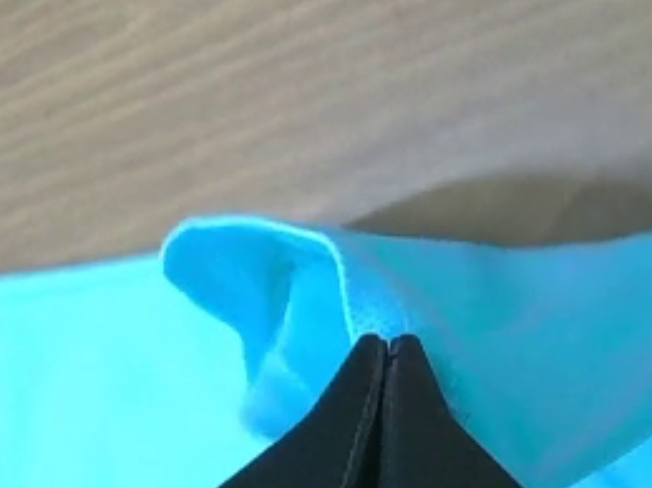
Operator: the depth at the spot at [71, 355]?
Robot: 35.1 centimeters
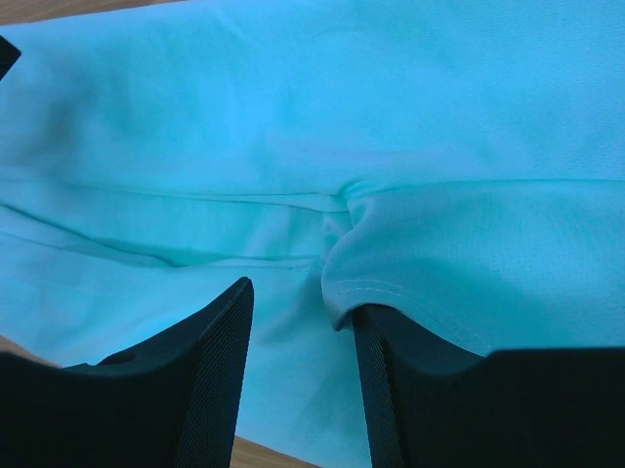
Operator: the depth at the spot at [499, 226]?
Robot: 14.7 centimeters
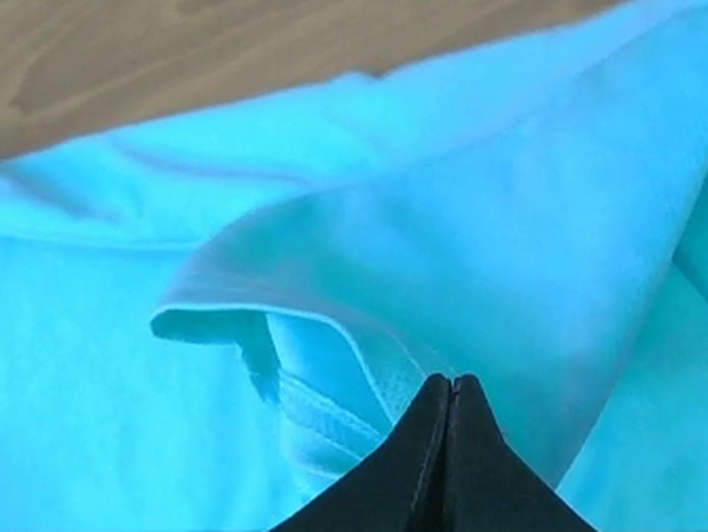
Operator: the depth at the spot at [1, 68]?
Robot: 42.3 centimeters
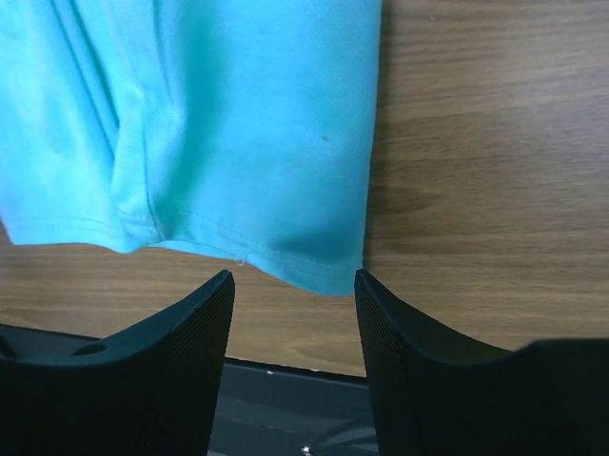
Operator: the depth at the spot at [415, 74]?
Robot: 12.3 centimeters
